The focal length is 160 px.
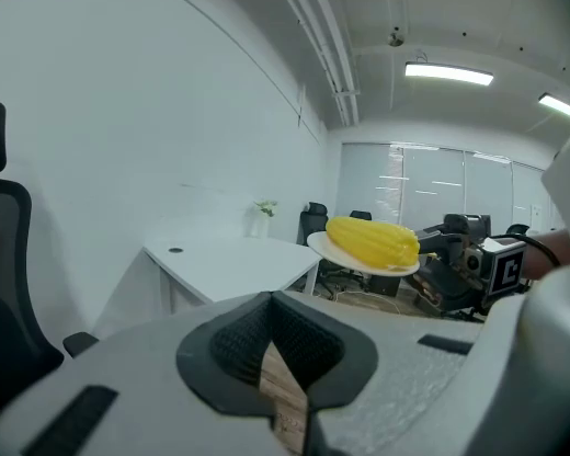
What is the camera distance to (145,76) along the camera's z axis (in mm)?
401

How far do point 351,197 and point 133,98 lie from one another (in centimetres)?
308.8

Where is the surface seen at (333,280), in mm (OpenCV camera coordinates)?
(790, 843, 2628)

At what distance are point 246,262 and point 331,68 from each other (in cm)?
223.3

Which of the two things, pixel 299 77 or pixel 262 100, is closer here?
pixel 262 100

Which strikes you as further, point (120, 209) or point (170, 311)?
point (170, 311)

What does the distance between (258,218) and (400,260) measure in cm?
124.5

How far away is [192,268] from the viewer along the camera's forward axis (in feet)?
1.814

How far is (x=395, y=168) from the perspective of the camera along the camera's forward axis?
2546 mm

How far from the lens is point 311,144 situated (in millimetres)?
2208

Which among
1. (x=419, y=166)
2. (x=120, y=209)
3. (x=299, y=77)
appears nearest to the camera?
(x=120, y=209)

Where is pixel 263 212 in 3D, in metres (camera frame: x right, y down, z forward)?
(-0.167, -0.124, 1.291)

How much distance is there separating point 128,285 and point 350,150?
342.1 cm

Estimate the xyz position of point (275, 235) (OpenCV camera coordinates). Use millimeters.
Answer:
(-97, 77, 1753)

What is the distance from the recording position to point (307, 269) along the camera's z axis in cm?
79.5

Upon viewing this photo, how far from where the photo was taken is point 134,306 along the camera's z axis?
0.607 m

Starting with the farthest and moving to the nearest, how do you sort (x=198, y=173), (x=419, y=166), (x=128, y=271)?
(x=419, y=166) → (x=198, y=173) → (x=128, y=271)

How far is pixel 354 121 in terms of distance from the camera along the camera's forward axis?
2555 mm

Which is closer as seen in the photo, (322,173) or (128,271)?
(128,271)

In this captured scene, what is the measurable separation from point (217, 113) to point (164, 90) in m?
0.347

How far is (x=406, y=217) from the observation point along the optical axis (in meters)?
2.543

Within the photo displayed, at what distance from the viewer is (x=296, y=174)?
6.294ft

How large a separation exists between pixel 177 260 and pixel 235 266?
0.240 meters
